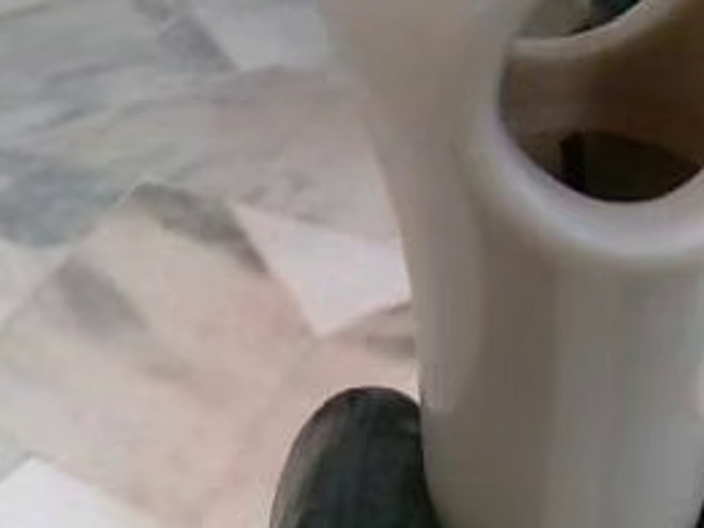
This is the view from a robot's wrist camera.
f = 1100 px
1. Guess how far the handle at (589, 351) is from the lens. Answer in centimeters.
6.4 cm or so.
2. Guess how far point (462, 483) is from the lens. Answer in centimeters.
7.5 cm or so.
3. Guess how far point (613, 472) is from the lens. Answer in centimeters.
7.0 cm or so.
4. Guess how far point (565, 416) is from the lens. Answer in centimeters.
6.7 cm or so.
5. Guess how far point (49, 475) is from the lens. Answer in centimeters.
111.2 cm or so.
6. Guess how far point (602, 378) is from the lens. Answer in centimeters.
6.5 cm or so.
